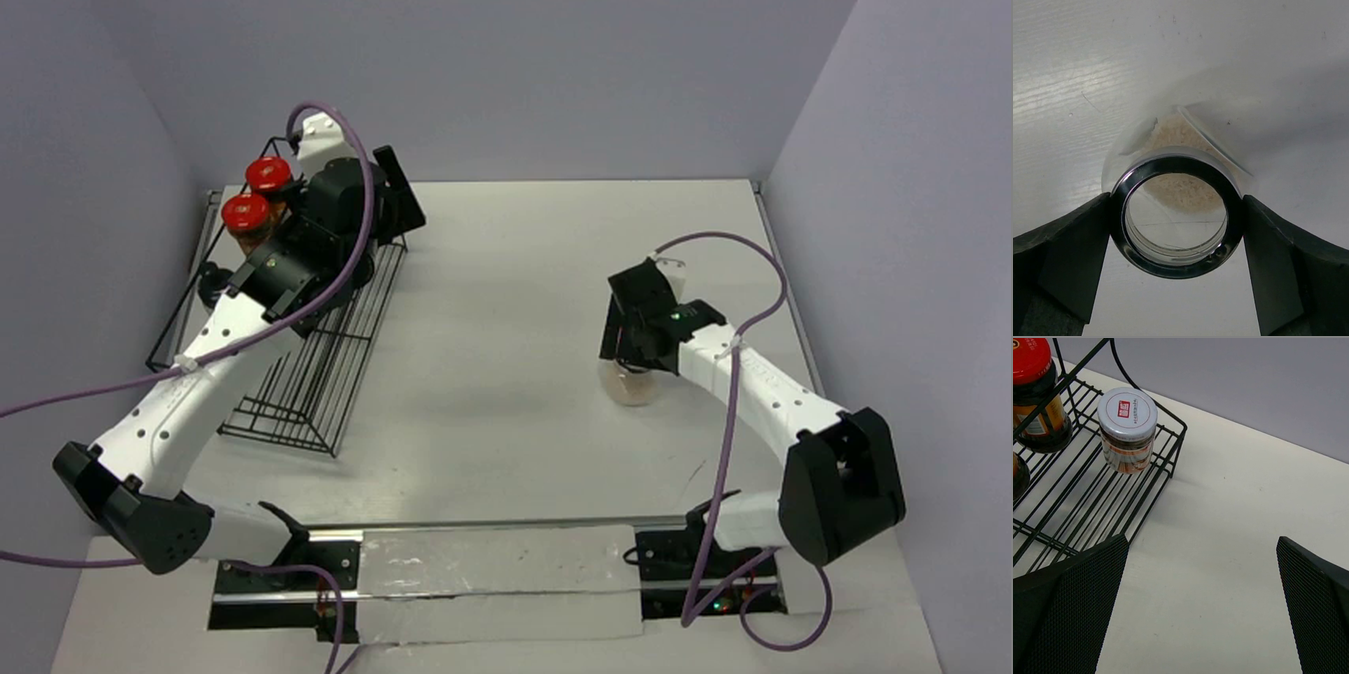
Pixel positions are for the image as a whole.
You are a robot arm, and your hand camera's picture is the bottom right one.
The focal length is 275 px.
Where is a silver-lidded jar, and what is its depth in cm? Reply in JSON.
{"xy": [1128, 429], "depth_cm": 27.9}
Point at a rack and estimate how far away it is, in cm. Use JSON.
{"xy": [1079, 512], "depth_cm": 46.2}
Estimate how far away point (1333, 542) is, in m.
0.587
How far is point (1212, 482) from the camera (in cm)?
55.3
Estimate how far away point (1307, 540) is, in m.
0.570
